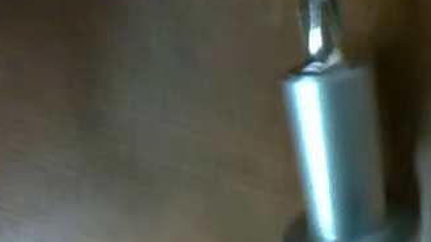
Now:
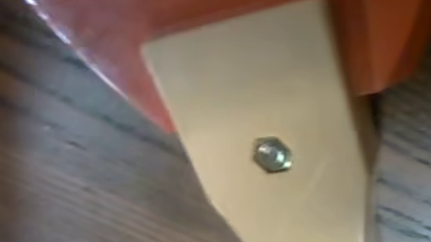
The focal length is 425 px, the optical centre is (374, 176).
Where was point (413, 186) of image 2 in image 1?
out of view
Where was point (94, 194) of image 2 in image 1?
out of view
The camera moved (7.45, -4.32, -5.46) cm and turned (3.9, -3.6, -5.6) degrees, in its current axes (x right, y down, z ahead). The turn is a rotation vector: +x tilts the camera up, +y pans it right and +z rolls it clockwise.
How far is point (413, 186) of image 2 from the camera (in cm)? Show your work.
In image 1: out of view, so can't triangulate
Depth ~ 9.7 cm
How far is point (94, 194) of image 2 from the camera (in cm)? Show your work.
In image 1: out of view, so can't triangulate
Depth ~ 11.2 cm
